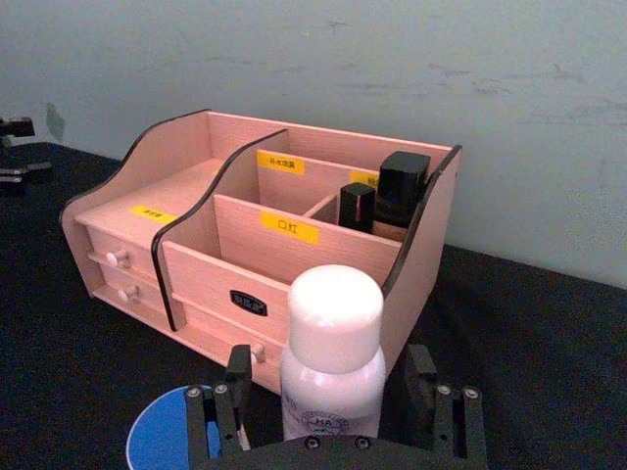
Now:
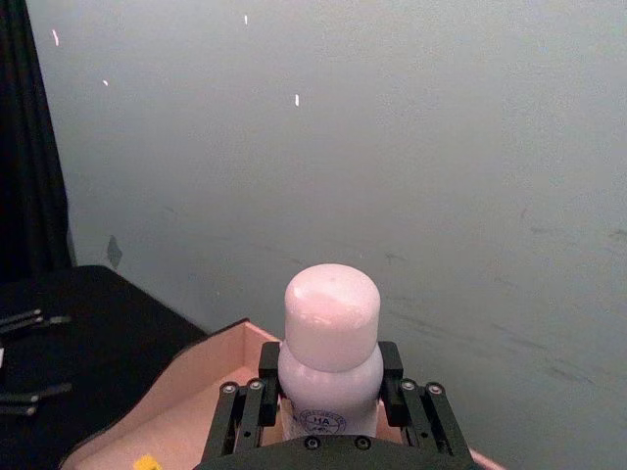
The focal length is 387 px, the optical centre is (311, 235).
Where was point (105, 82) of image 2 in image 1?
out of view
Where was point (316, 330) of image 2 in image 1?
moved
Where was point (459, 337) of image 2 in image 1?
[401, 87]
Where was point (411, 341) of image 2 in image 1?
[361, 107]
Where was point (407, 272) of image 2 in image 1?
[350, 37]
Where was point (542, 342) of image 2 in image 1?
[468, 66]
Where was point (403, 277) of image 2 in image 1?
[347, 44]
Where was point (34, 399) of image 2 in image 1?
[17, 172]
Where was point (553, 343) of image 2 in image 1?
[477, 64]
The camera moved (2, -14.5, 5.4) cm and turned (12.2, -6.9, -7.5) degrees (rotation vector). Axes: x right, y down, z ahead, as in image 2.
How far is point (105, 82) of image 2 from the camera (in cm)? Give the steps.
Match in image 1: out of view, so can't triangulate
Estimated depth ≈ 65.9 cm
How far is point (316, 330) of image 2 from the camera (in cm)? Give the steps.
Match in image 1: it moved, so can't triangulate
Estimated depth ≈ 12.4 cm
